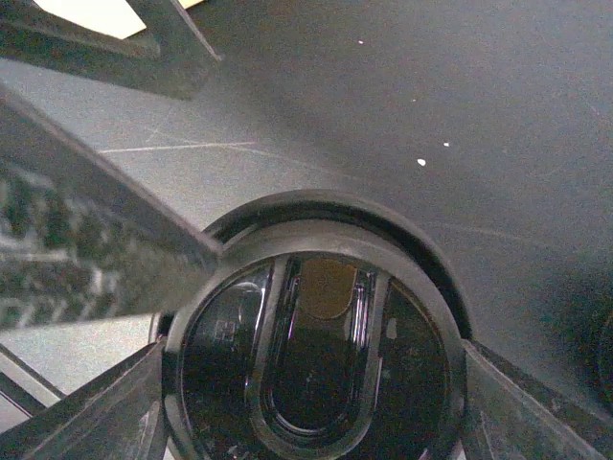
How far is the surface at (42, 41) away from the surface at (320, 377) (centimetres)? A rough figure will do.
11cm

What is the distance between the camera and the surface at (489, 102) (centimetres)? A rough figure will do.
21cm

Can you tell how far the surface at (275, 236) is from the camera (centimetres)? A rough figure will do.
8cm

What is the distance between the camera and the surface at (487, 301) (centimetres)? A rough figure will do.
20cm

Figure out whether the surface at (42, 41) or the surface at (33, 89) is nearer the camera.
the surface at (42, 41)

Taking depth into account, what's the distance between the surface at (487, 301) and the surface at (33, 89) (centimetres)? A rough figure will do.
30cm

